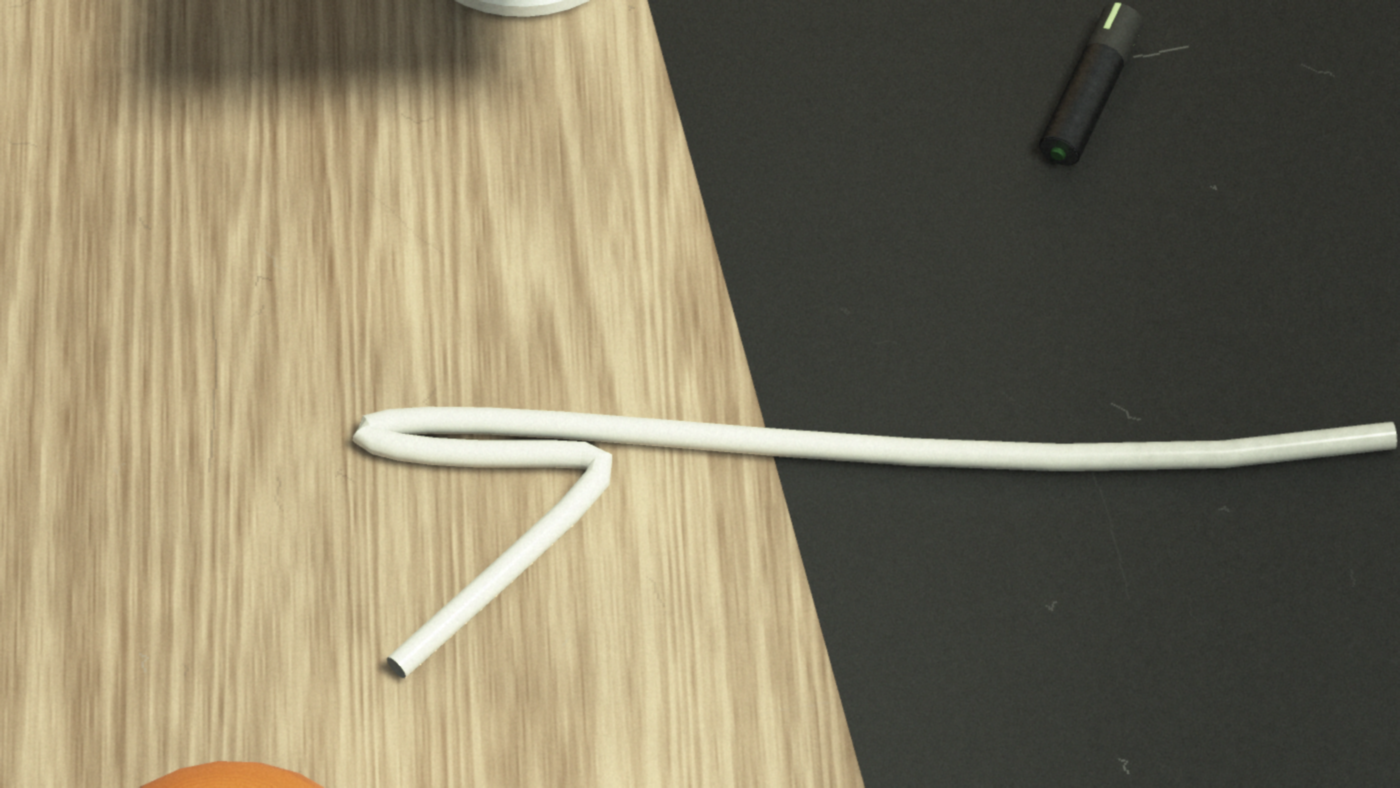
I'd like the distance from the camera to pixel (1121, 24). Use inches.
45.1 inches
Estimate the distance from the camera to pixel (1389, 448). Use inches.
42.9 inches
distance from camera to pixel (1173, 72)? Use inches.
45.3 inches
How far does the camera sit from pixel (1315, 450)? Use inches.
42.7 inches
Along the viewing direction, how far away is pixel (653, 419)? Use inches.
43.0 inches
Estimate the true distance between pixel (1121, 24) and pixel (653, 419). Use inches.
6.2 inches
Need depth of pixel (839, 442) from the camera. Use inches.
42.8 inches
